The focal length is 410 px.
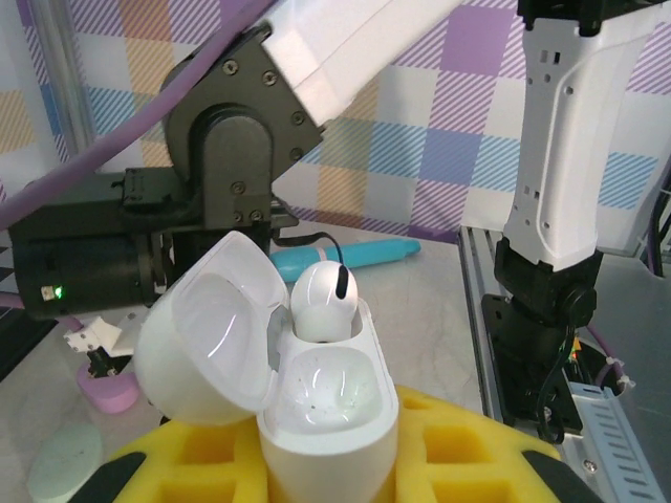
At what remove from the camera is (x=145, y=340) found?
2.19 inches

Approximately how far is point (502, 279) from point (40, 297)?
380 millimetres

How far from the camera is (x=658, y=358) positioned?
47.3 centimetres

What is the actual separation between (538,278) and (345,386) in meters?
0.356

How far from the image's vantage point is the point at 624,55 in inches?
10.14

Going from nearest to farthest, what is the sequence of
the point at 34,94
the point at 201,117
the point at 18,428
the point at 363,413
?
the point at 363,413 → the point at 201,117 → the point at 18,428 → the point at 34,94

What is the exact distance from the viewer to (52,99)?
2.394ft

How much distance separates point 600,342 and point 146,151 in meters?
0.804

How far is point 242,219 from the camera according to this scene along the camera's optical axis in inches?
7.67

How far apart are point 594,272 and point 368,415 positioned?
15.18 inches

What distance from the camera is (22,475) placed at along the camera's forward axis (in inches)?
12.12

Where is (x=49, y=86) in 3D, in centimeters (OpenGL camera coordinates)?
(-49.5, 29.5, -72.1)

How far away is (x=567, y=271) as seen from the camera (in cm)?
35.5

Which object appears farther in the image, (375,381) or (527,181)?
(527,181)

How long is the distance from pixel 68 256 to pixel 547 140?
315 mm

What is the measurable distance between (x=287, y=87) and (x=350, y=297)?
0.419 feet

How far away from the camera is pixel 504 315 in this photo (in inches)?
17.80

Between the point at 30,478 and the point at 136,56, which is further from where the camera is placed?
the point at 136,56

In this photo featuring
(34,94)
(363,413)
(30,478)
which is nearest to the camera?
(363,413)

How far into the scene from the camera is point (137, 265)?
0.676 ft

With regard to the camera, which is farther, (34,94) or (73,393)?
(34,94)

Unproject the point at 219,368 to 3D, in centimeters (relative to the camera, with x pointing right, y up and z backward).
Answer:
(-1.5, -1.5, -5.5)

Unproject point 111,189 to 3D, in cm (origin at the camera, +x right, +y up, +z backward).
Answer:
(-10.8, 3.2, -20.4)
